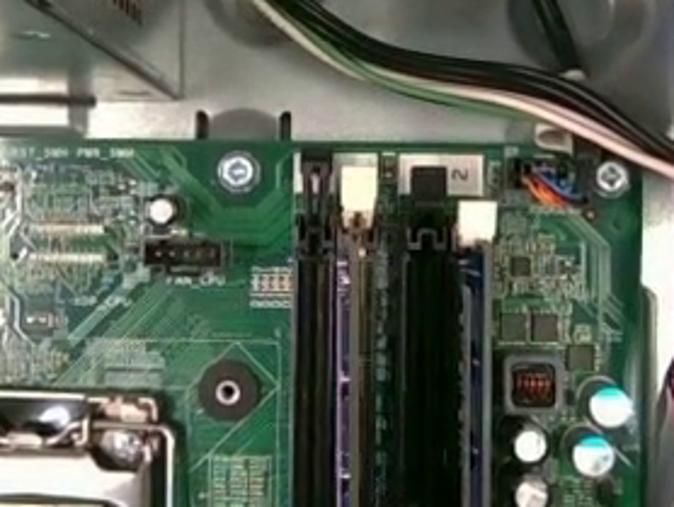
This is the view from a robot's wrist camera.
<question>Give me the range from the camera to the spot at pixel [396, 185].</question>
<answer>18.3 centimeters.</answer>
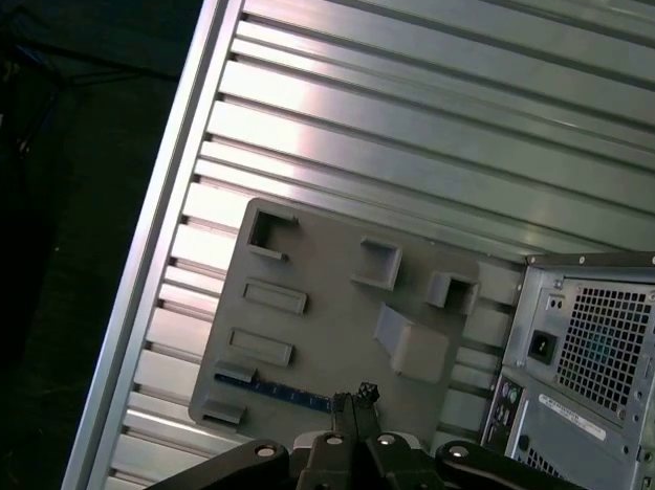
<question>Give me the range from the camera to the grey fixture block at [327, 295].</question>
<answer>37.0 centimeters.</answer>
